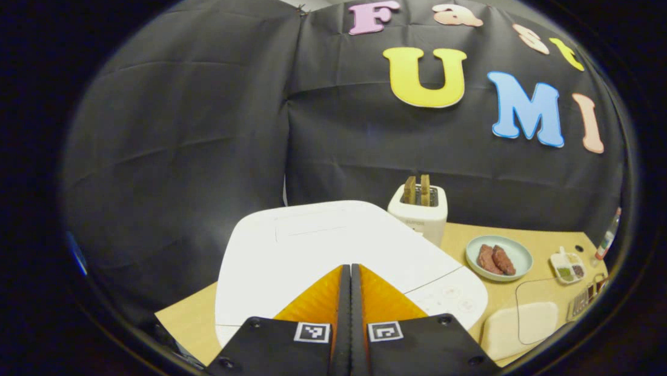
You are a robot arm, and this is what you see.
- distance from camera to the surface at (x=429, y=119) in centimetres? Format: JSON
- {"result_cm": 63.6}
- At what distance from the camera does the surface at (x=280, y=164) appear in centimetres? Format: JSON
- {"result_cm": 103.1}
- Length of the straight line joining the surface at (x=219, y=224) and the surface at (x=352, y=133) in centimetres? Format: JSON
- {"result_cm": 77.4}
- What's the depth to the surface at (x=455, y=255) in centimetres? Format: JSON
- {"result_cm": 44.9}
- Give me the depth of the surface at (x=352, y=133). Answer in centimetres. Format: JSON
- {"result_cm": 82.5}
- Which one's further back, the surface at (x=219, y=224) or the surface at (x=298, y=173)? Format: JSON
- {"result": "surface at (x=298, y=173)"}
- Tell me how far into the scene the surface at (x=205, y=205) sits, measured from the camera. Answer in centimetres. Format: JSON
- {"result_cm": 71.2}
